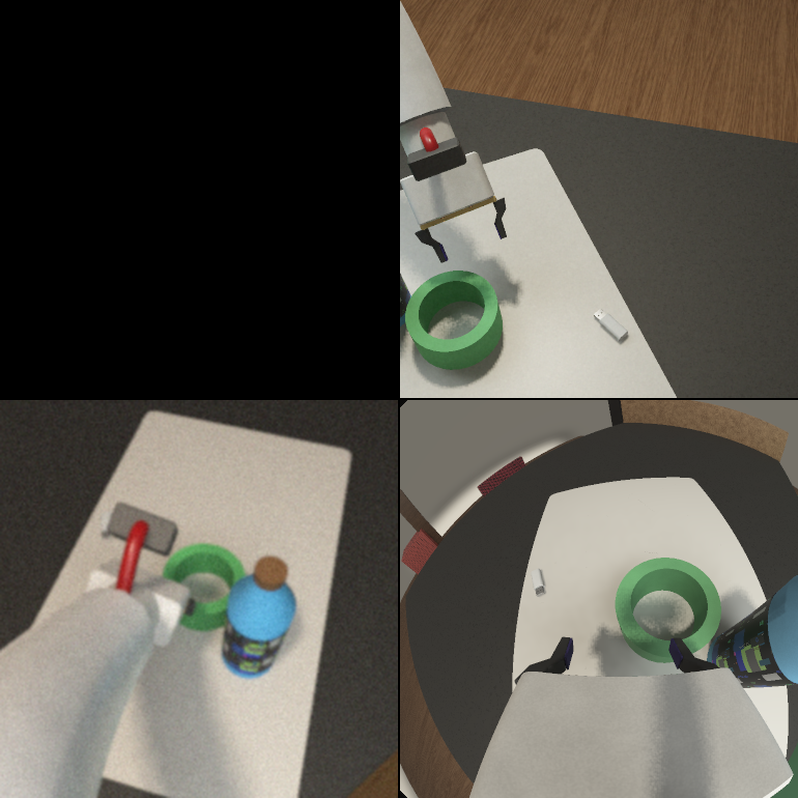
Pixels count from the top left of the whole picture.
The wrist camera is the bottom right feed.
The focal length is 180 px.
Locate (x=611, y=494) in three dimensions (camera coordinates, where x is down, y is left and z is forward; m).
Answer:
(-0.222, -0.024, 0.333)

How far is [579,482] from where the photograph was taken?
0.39 meters

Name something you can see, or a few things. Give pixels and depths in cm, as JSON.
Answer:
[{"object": "plug", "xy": [538, 581], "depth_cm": 25.1}, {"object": "bottle", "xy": [790, 628], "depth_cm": 5.0}]

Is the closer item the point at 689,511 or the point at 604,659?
the point at 604,659

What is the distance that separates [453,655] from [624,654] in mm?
308

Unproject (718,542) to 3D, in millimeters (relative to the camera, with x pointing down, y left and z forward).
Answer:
(-92, -191, 230)

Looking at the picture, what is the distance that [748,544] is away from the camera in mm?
219

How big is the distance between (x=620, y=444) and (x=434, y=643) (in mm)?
878

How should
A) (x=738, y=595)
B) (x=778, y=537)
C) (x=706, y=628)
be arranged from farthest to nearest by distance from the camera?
(x=778, y=537) > (x=738, y=595) > (x=706, y=628)

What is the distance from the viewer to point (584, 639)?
208 millimetres

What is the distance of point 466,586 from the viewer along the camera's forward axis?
309 mm

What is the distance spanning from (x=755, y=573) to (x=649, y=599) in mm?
183

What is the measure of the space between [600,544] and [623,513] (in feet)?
0.28

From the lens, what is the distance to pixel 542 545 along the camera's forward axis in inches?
11.81

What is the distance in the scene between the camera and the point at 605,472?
1.302 ft

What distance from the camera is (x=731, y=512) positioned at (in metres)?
0.26

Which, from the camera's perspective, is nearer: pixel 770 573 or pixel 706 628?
pixel 706 628

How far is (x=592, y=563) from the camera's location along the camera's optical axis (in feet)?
0.84
